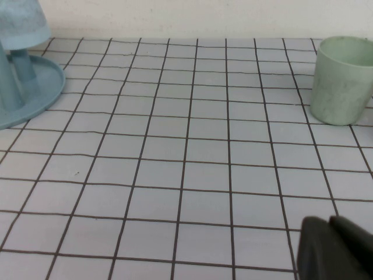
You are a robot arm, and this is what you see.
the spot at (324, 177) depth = 33.3 centimeters
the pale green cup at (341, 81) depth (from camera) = 35.2 centimeters
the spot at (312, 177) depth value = 33.3 centimeters
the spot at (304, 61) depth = 49.6 centimeters
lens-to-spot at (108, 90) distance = 43.0 centimeters
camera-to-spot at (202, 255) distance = 26.9 centimeters
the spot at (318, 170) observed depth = 33.9 centimeters
